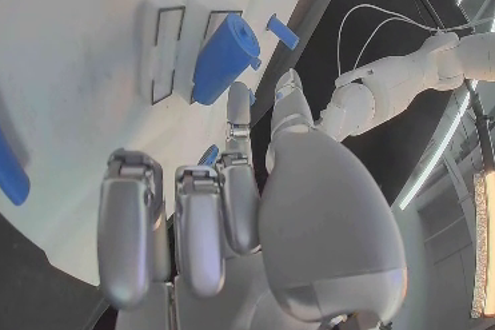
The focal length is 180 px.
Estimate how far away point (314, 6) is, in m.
0.418
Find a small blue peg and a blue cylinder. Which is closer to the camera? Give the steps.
Small blue peg: pixel (283, 30), depth ≈ 21.2 cm
Blue cylinder: pixel (226, 58), depth ≈ 11.8 cm
Depths: 11.8 < 21.2
Closer: blue cylinder
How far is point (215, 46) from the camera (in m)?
0.116
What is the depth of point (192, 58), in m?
0.120
